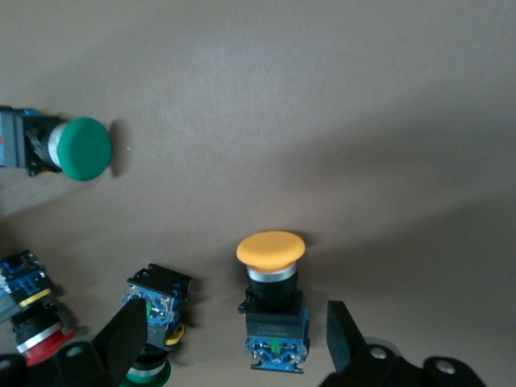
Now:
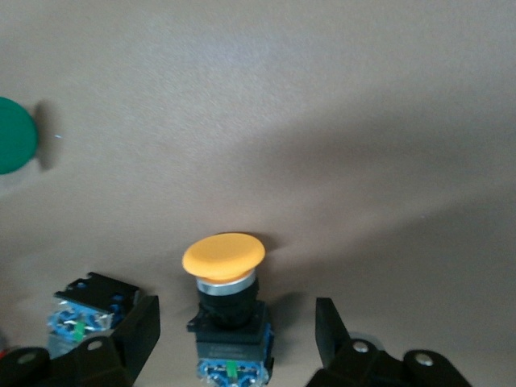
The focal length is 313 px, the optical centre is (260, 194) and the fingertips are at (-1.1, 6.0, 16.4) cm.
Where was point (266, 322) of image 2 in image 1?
[304, 308]
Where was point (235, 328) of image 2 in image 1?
[279, 311]
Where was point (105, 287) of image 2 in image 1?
[165, 276]
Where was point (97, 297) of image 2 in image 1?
[161, 283]
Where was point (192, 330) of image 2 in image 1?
[242, 312]
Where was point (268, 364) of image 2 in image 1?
[306, 342]
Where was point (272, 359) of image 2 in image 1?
[309, 340]
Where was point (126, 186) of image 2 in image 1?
[184, 190]
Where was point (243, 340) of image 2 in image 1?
[287, 321]
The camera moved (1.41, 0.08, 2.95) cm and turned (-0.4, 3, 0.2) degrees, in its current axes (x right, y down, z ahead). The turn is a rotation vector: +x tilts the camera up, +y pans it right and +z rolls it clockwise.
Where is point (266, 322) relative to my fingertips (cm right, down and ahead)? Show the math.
Match in image 1: (304, 308)
Lens distortion: small
Without the rotation = (304, 308) rotated by (0.4, -3, -0.2) degrees = (288, 305)
Shift in x = 288 - 266 = 22 px
Pixels from centre = 288 - 260 = 28 px
Depth = (focal length * move right - pixels from centre * move ahead) / shift = (313 * 1.41 - 28 * 2.95) / 22 = (441.33 - 82.6) / 22 = 358.73 / 22 = 16.3 cm
Right of the camera = (x - centre x) * depth / focal length = (266 - 260) * 16.3 / 313 = 0.3 cm
Down from the camera = (y - centre y) * depth / focal length = (322 - 194) * 16.3 / 313 = 6.7 cm
Offset = (right, down, depth) - fingertips = (0.3, 6.7, 16.3) - (-1.1, 6.0, 16.4) = (1.4, 0.7, -0.1) cm
If I closed now, would that point be between the fingertips? yes
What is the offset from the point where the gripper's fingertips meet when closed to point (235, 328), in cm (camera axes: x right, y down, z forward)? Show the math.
Match in image 1: (279, 311)
Lens distortion: small
Without the rotation = (279, 311) rotated by (0.4, -3, -0.2) degrees = (263, 308)
Shift in x = 263 - 235 = 28 px
Pixels from centre = 263 - 260 = 3 px
Depth = (focal length * move right - pixels from centre * move ahead) / shift = (313 * 1.41 - 3 * 2.95) / 28 = (441.33 - 8.85) / 28 = 432.48 / 28 = 15.4 cm
Right of the camera = (x - centre x) * depth / focal length = (235 - 260) * 15.4 / 313 = -1.2 cm
Down from the camera = (y - centre y) * depth / focal length = (328 - 194) * 15.4 / 313 = 6.6 cm
Offset = (right, down, depth) - fingertips = (-1.2, 6.6, 15.4) - (-1.1, 6.0, 16.4) = (-0.1, 0.6, -1.0) cm
If I closed now, would that point be between the fingertips? yes
